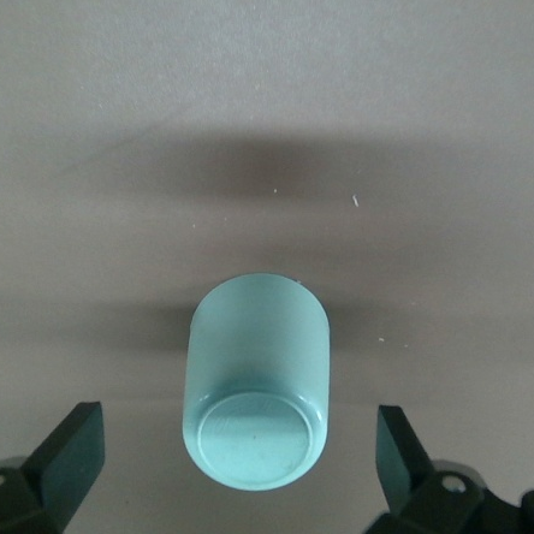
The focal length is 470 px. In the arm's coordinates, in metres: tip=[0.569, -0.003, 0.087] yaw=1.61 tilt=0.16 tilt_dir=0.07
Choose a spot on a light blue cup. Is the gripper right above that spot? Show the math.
Light blue cup: at (257, 352)
Spot straight below the gripper: (245, 415)
Gap right in the picture ~ 0.005 m
Gap up in the picture ~ 0.014 m
Picture right, in the arm's axes = (cos(yaw), sin(yaw)) = (cos(1.61), sin(1.61)) = (-0.039, 0.999)
Picture up, in the arm's axes = (-sin(yaw), cos(yaw)) = (-0.999, -0.039)
Move = gap right * picture right + gap up * picture up = 0.005 * (-0.039, 0.999) + 0.014 * (-0.999, -0.039) = (-0.014, 0.004) m
Goal = tip + move = (0.569, -0.003) + (-0.014, 0.004) = (0.555, 0.001) m
Distance to move = sqrt((-0.014)**2 + 0.004**2) = 0.015 m
Lined up (within 0.02 m)? 0.015 < 0.02, so yes
